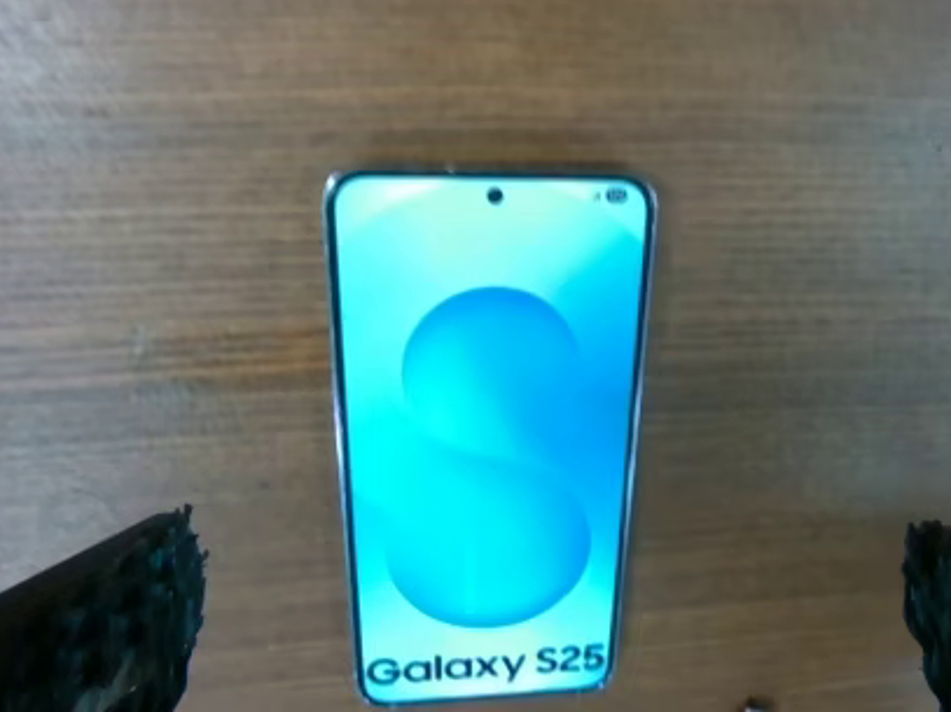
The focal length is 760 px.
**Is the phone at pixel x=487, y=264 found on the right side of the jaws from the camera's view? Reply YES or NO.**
NO

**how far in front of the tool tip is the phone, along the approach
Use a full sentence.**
The approach depth from the fingertips to the phone is about 82 millimeters.

